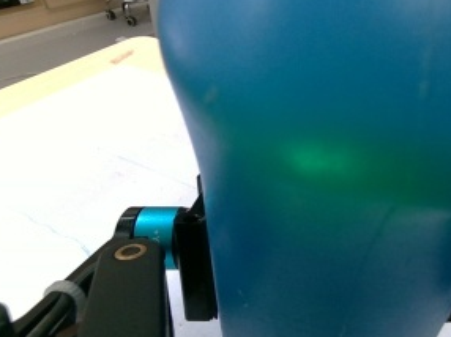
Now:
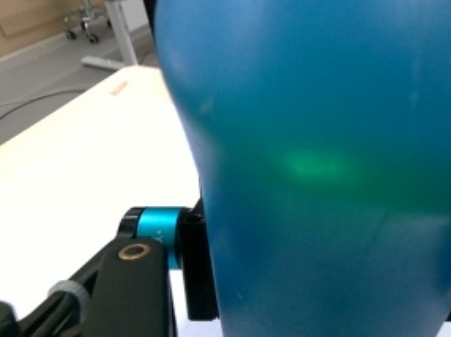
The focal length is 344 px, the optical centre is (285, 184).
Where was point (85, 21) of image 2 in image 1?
[127, 2]
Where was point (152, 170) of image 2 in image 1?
[125, 150]
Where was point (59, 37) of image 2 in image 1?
[99, 15]
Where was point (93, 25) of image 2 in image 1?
[134, 8]
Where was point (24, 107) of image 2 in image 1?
hidden
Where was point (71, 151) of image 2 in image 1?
[39, 115]
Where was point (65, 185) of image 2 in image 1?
[16, 152]
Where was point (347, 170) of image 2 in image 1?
moved
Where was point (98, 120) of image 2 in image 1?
[84, 85]
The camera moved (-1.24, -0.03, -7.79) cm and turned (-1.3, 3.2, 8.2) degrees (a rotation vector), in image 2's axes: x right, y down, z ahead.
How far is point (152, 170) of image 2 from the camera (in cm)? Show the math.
In image 1: (125, 150)
Lens distortion: small
With the camera's turn undone = (125, 150) rotated by (1.3, -3.2, -8.2) degrees = (97, 166)
Parallax in x = 97 - 152 = -55 px
Pixels from centre = 97 - 285 = -188 px
Depth = (focal length · move right - pixels from centre · move ahead) / parallax = (344 · (-1.24) - (-188) · (-7.79)) / (-55) = (-426.56 - 1464.52) / (-55) = -1891.08 / (-55) = 34.4 cm
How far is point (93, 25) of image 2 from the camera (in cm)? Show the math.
In image 1: (134, 8)
Lens distortion: small
With the camera's turn undone = (134, 8) rotated by (1.3, -3.2, -8.2) degrees = (83, 19)
Parallax in x = 83 - 93 = -10 px
Pixels from centre = 83 - 285 = -202 px
Depth = (focal length · move right - pixels from centre · move ahead) / parallax = (344 · (-1.24) - (-202) · (-7.79)) / (-10) = (-426.56 - 1573.58) / (-10) = -2000.14 / (-10) = 200.0 cm
